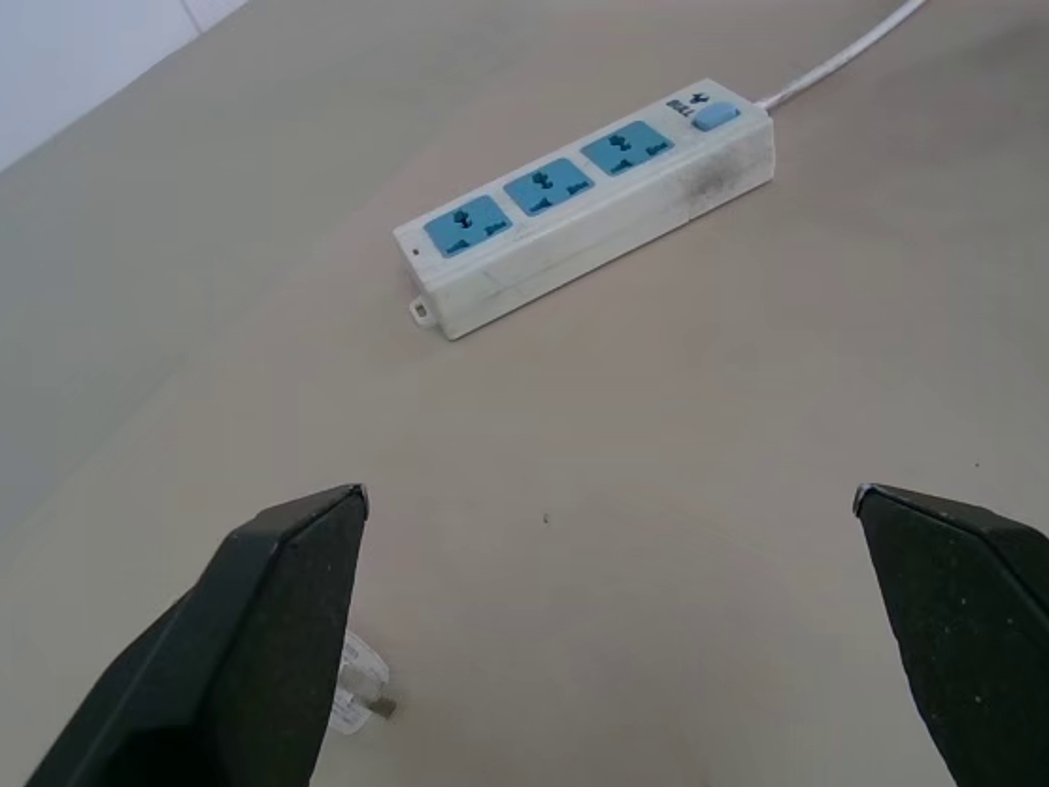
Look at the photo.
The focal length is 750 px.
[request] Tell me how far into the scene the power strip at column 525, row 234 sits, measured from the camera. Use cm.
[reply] about 31.8 cm
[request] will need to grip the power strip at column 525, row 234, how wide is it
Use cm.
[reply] about 5.8 cm
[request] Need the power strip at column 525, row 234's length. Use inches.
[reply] about 6.7 in
